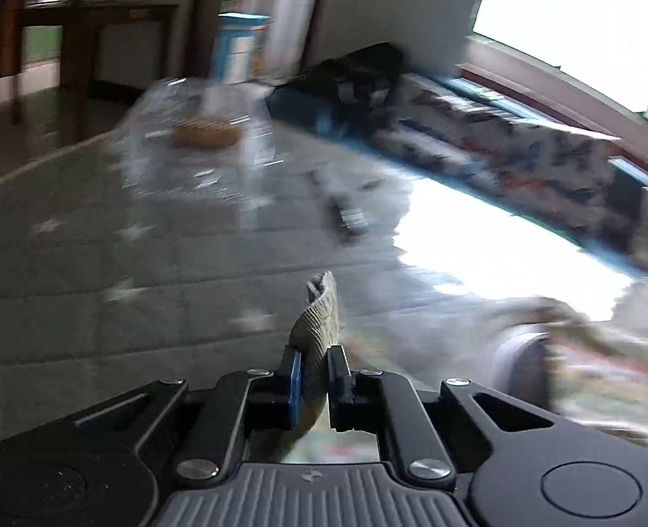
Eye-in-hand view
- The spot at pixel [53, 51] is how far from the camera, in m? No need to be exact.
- Close to 2.85 metres.
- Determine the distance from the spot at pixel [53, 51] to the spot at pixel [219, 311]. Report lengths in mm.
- Estimated: 4256 millimetres.
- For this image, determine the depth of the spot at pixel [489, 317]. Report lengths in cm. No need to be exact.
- Approximately 31 centimetres.
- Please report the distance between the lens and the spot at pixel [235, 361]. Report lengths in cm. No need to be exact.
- That's 22 centimetres.
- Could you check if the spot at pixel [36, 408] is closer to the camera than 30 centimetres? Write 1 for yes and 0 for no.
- 1
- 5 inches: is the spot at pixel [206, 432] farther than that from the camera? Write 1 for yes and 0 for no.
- 0
